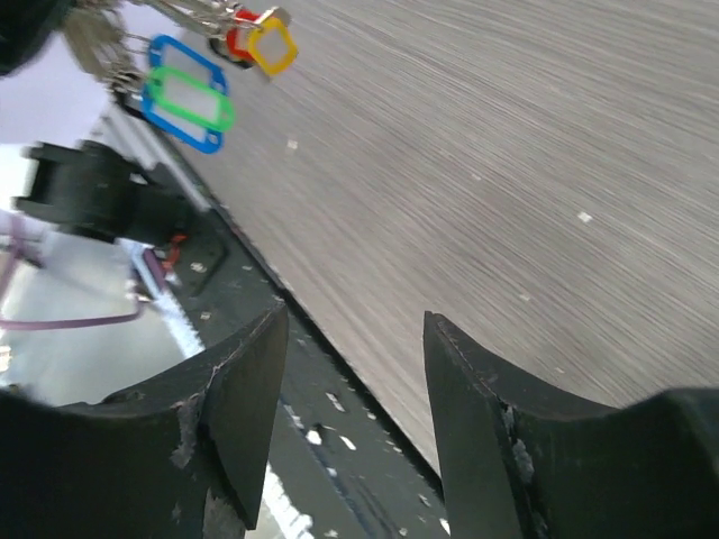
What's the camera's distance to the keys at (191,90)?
19.7 centimetres
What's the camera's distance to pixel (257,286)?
42.3 centimetres
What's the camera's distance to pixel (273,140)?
45.2 centimetres
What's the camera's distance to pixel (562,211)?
28.2 centimetres
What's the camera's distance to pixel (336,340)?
36.0 centimetres
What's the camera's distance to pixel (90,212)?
39.2 centimetres
